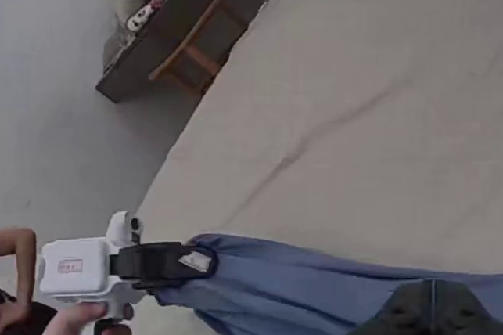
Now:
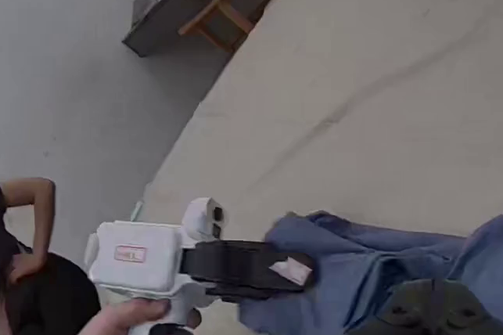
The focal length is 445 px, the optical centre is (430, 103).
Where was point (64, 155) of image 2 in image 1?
[43, 204]
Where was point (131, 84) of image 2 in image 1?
[105, 130]
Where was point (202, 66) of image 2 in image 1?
[174, 110]
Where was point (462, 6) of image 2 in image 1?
[410, 41]
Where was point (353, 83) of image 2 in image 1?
[312, 122]
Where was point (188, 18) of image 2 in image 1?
[157, 62]
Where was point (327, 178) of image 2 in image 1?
[289, 215]
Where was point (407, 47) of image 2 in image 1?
[361, 84]
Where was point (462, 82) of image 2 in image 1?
[410, 116]
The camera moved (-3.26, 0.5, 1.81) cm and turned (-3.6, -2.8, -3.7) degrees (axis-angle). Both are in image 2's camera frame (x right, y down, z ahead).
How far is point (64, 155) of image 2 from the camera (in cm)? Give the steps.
In image 1: (43, 204)
Lens distortion: too large to triangulate
Depth by eye ≈ 161.0 cm
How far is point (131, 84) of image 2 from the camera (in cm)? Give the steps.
In image 1: (105, 130)
Lens distortion: too large to triangulate
Depth by eye ≈ 189.4 cm
